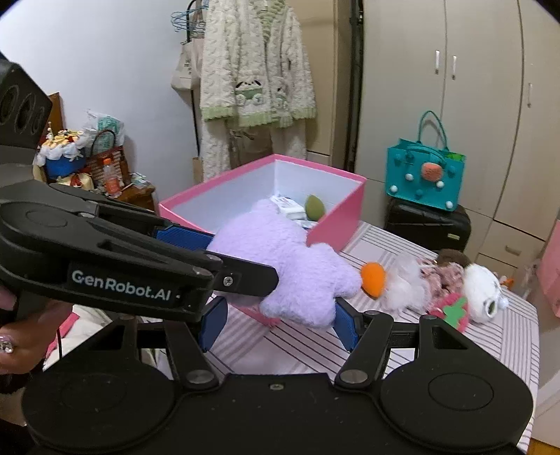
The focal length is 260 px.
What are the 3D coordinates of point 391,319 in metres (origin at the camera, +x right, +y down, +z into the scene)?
(0.046, 0.030, 0.093)

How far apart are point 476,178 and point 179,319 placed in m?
1.192

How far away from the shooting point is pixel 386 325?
87mm

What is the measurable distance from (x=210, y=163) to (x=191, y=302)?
1033 millimetres

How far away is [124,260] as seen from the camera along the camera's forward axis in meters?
0.068

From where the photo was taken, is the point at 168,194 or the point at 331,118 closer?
the point at 331,118

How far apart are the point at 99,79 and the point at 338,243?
1.356m

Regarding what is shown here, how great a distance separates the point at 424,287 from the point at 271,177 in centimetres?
37.1

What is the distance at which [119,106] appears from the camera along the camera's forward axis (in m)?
1.045

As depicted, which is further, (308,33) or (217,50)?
(308,33)

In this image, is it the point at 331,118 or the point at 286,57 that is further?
the point at 331,118

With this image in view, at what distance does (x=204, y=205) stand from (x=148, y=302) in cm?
35.4

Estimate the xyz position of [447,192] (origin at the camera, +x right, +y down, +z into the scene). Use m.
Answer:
(0.623, -0.182, 0.787)

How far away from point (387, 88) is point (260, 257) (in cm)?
106.9

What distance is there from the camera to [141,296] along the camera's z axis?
0.074 m

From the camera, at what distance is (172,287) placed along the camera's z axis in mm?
80

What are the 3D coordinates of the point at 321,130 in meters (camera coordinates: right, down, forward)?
(0.233, -0.580, 1.244)

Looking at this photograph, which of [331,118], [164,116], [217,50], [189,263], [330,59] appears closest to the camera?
[189,263]

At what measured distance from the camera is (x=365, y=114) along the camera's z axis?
977mm

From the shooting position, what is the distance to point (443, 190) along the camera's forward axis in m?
0.792

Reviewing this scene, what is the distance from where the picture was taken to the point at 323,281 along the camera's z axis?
14.4 cm

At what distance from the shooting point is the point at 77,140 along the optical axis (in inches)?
31.69

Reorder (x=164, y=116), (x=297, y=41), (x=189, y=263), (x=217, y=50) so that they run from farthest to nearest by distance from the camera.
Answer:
(x=164, y=116) → (x=297, y=41) → (x=217, y=50) → (x=189, y=263)
